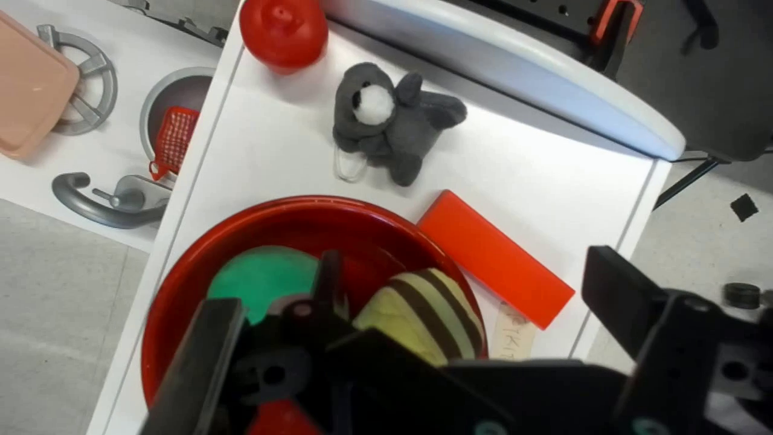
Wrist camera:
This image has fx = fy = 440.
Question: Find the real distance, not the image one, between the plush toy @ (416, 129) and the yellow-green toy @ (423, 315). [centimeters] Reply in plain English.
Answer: The plush toy @ (416, 129) and the yellow-green toy @ (423, 315) sit about 9.4 cm from each other.

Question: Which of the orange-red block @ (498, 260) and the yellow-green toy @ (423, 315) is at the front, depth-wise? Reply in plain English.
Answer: Between the yellow-green toy @ (423, 315) and the orange-red block @ (498, 260), the nearer to the camera turns out to be the yellow-green toy.

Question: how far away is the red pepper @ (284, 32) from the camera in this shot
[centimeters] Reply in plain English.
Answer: The red pepper @ (284, 32) lies at roughly 19.6 cm from the camera.

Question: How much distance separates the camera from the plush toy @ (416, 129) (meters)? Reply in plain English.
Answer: The plush toy @ (416, 129) sits 0.221 m from the camera.

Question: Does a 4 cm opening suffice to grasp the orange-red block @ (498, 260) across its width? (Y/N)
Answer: Y

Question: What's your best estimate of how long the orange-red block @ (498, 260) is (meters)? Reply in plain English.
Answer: Judging from the image, the orange-red block @ (498, 260) is about 0.094 m long.

